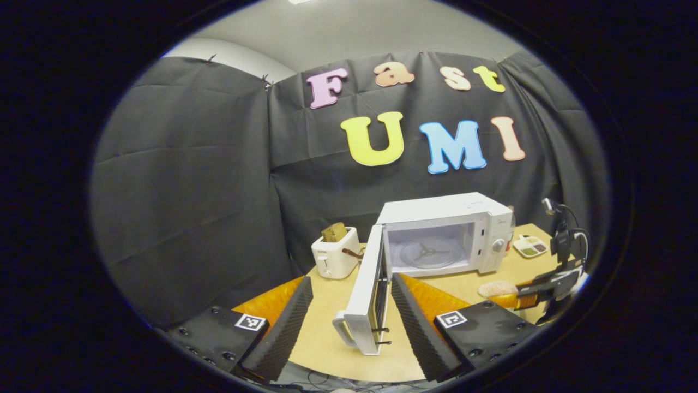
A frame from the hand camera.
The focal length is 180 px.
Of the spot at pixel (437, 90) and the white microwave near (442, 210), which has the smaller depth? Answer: the white microwave near (442, 210)
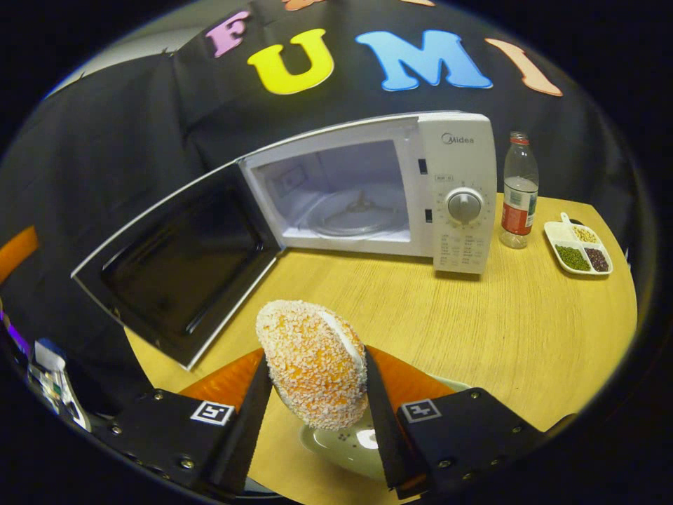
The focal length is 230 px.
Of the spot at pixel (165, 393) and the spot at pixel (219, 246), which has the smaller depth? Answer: the spot at pixel (165, 393)
